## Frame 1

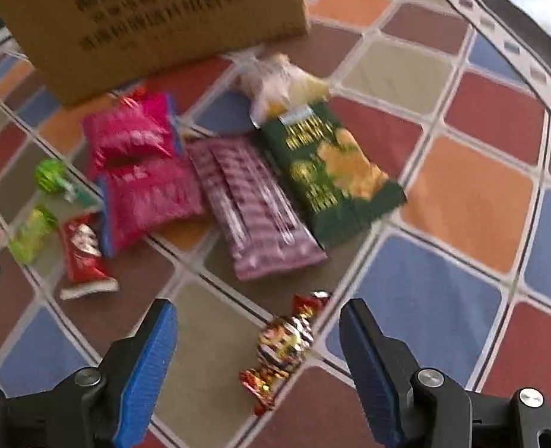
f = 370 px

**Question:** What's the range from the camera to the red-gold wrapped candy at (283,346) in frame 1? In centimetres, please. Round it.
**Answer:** 15

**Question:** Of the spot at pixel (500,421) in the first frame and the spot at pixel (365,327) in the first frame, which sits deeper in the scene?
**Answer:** spot at pixel (365,327) in the first frame

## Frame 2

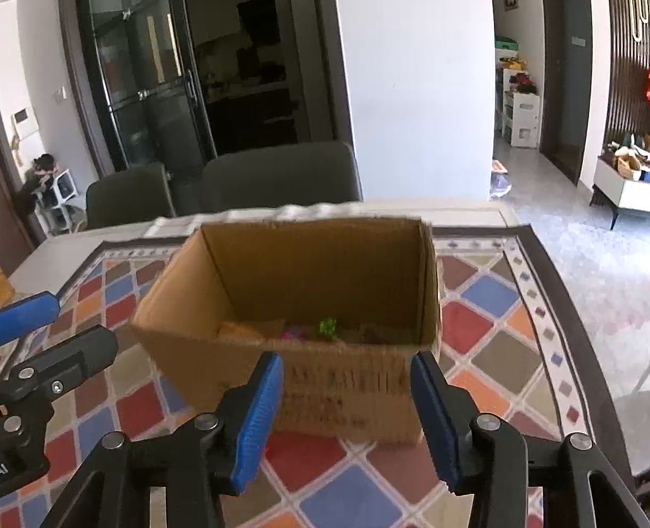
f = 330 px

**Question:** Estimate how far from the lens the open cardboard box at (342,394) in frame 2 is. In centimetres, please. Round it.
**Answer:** 21

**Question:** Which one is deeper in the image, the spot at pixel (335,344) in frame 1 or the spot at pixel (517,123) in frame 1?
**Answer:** spot at pixel (517,123) in frame 1

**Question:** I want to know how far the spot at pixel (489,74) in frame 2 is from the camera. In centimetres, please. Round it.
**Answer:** 102

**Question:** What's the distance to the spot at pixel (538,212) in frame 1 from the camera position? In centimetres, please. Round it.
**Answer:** 17

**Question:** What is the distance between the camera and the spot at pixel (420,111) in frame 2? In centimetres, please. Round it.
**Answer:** 118

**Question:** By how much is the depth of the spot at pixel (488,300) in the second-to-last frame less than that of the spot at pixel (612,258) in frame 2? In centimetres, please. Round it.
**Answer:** 123

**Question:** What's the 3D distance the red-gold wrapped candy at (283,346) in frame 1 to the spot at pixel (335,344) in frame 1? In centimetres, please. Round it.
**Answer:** 3

